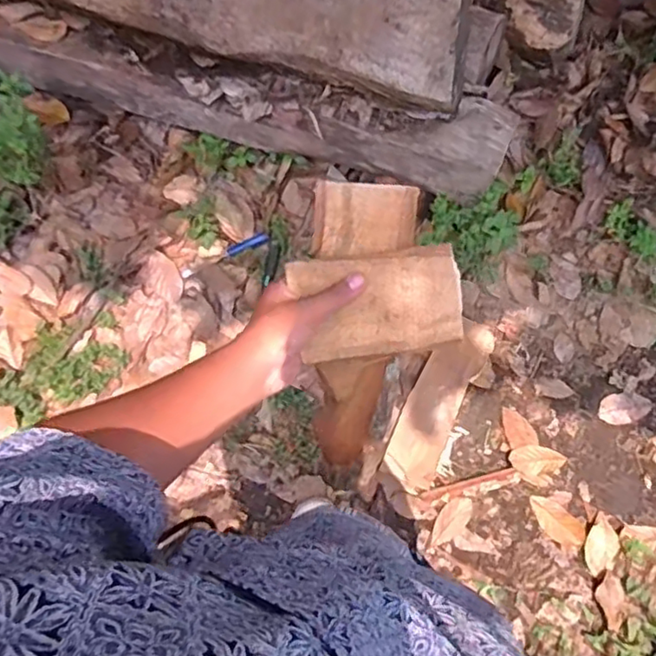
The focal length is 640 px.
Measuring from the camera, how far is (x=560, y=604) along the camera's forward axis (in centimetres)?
130.7

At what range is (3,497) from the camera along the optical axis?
267 millimetres

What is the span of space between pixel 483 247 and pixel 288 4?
2.134ft

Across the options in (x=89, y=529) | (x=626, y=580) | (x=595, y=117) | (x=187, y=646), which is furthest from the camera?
(x=595, y=117)

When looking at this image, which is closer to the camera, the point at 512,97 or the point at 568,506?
the point at 568,506

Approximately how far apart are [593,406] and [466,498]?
36.0cm

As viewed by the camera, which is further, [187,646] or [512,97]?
[512,97]

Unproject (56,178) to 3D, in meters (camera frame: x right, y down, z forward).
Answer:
(-0.653, -0.366, 1.628)

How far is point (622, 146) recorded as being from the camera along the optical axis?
4.900 ft

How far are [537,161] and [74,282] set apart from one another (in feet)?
3.807

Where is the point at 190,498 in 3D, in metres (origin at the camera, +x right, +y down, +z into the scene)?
(-0.291, 0.371, 1.435)

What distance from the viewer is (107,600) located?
0.721 feet

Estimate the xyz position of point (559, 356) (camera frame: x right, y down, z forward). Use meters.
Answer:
(0.550, 0.067, 1.458)

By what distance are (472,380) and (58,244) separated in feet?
3.431

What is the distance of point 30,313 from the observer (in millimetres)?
1572

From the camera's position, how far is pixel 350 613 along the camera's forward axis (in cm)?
29.5

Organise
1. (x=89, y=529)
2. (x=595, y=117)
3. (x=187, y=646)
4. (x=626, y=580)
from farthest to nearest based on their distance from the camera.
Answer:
(x=595, y=117)
(x=626, y=580)
(x=89, y=529)
(x=187, y=646)

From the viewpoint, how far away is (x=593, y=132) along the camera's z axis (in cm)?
149.6

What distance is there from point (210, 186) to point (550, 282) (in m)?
0.863

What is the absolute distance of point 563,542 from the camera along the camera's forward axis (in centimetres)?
134.6

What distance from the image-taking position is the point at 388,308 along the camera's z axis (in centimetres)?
60.4

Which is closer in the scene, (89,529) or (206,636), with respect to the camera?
(206,636)

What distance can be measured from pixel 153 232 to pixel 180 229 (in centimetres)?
6.7
